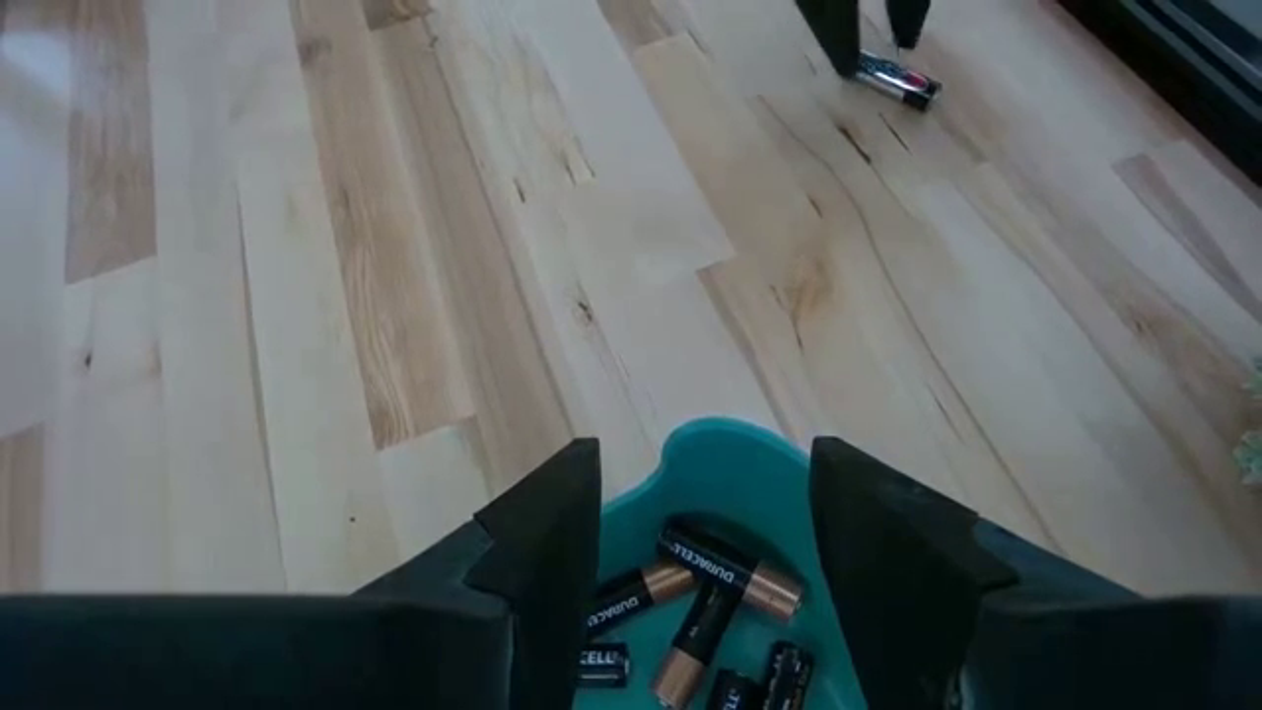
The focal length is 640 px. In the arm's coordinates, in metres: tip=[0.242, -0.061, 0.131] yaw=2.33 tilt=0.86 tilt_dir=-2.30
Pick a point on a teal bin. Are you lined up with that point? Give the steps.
Teal bin: at (734, 472)
Spot straight below the gripper: (703, 584)
Gap right in the picture: about 0.011 m
Gap up in the picture: about 0.025 m
Picture right, in the arm's axes = (cos(yaw), sin(yaw)) = (cos(2.33), sin(2.33)) = (-0.688, 0.725)
Picture up, in the arm's axes = (-sin(yaw), cos(yaw)) = (-0.725, -0.688)
Move = gap right * picture right + gap up * picture up = 0.011 * (-0.688, 0.725) + 0.025 * (-0.725, -0.688) = (-0.026, -0.009) m
Goal = tip + move = (0.242, -0.061) + (-0.026, -0.009) = (0.216, -0.070) m
Length of the move = sqrt((-0.026)^2 + (-0.009)^2) = 0.028 m
Lined up (within 0.02 m)? 0.028 >= 0.02, so no
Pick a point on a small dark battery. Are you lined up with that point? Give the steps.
Small dark battery: at (602, 657)
Spot straight below the gripper: (703, 584)
Gap right in the picture: about -0.034 m
Gap up in the picture: about -0.023 m
Picture right, in the arm's axes = (cos(yaw), sin(yaw)) = (cos(2.33), sin(2.33)) = (-0.688, 0.725)
Picture up, in the arm's axes = (-sin(yaw), cos(yaw)) = (-0.725, -0.688)
Move = gap right * picture right + gap up * picture up = -0.034 * (-0.688, 0.725) + (-0.023) * (-0.725, -0.688) = (0.040, -0.009) m
Goal = tip + move = (0.242, -0.061) + (0.040, -0.009) = (0.282, -0.070) m
Length of the move = sqrt(0.040^2 + (-0.009)^2) = 0.041 m
Lined up (within 0.02 m)? 0.041 >= 0.02, so no
